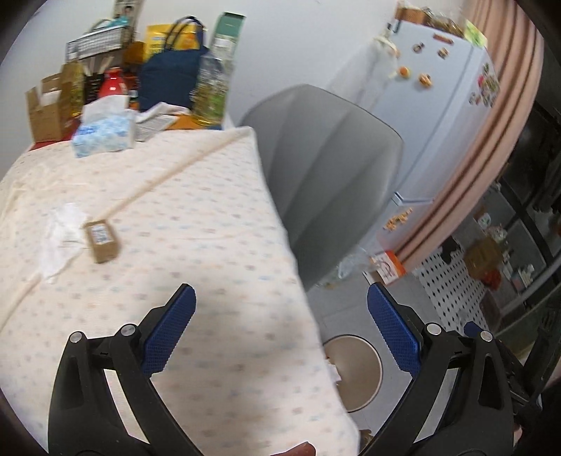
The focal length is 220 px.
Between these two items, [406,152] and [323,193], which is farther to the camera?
[406,152]

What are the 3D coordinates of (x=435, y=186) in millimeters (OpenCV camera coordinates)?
(836, -209, 927)

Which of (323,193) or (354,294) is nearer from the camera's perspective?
(323,193)

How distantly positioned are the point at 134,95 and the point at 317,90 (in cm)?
57.9

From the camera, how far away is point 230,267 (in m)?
0.25

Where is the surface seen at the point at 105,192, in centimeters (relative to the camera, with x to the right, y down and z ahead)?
(-26.9, -5.0, 24.8)

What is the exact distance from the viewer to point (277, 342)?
0.20 meters

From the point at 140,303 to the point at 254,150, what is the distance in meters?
0.39

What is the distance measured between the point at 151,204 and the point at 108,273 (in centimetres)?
12.1

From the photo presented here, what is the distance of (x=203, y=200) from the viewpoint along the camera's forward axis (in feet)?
1.00

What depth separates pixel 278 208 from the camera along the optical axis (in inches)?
26.62

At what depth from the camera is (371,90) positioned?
0.85m

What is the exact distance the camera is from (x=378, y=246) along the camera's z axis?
3.899 feet

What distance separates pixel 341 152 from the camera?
1.694 feet

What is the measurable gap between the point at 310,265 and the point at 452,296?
175.5cm

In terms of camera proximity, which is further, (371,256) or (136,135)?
(371,256)

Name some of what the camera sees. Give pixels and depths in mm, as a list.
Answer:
- table [210, 228]: 275 mm
- small box [102, 240]: 178 mm

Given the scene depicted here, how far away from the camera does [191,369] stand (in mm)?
155
